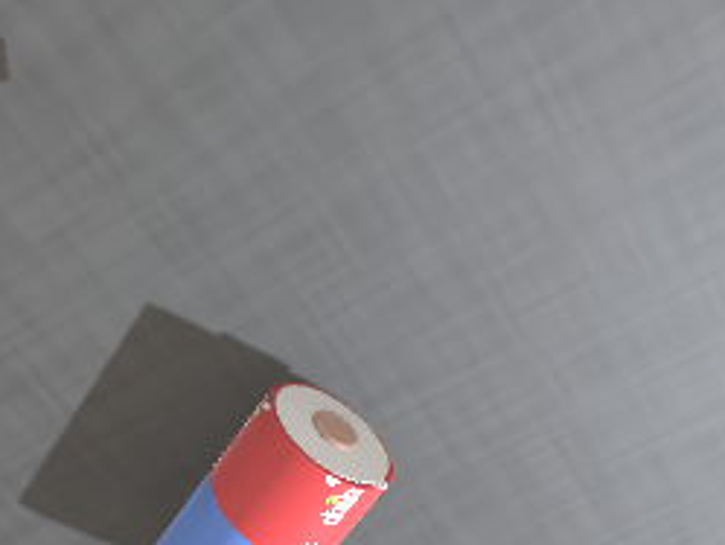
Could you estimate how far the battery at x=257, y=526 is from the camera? 0.177m
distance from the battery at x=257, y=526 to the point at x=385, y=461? 0.026m
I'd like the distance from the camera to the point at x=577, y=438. 0.205m
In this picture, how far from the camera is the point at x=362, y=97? 0.171m
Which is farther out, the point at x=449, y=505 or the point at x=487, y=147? the point at x=449, y=505
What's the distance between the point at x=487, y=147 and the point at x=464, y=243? 0.017m
